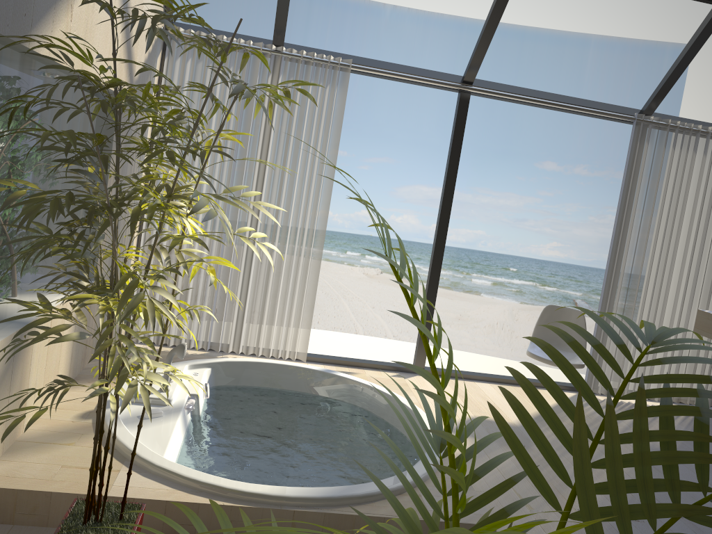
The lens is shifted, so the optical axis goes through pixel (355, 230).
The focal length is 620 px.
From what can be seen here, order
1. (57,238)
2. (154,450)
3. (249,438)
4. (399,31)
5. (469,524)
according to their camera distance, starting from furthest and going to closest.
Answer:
(399,31) > (249,438) > (154,450) > (469,524) > (57,238)

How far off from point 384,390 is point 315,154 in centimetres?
160

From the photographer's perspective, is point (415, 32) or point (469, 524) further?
point (415, 32)

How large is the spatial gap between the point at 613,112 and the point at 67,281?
387cm

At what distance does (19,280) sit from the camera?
2.29 m

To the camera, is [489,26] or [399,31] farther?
[399,31]

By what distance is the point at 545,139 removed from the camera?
1445 centimetres

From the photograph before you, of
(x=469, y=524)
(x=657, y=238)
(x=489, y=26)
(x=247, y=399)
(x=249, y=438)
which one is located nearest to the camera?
(x=469, y=524)

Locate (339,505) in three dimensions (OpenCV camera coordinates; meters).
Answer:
(-0.06, 1.01, 2.25)

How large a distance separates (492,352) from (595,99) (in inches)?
253

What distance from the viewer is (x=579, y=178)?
14.4 m

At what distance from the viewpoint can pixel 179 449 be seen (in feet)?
8.87

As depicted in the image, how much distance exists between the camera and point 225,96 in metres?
4.00

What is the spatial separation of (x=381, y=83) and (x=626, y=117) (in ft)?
34.5

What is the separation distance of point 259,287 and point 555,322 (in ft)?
6.79

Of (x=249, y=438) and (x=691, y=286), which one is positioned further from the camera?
(x=691, y=286)

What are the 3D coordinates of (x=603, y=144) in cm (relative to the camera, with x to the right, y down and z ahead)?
(573, -199, 1426)

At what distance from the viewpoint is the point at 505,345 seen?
584 inches

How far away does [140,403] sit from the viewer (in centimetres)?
287

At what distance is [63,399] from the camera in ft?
9.16

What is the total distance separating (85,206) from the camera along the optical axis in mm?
1475

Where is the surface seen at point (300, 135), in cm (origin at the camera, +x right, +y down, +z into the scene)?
(-37, -62, 408)

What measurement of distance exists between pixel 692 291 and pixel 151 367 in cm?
422
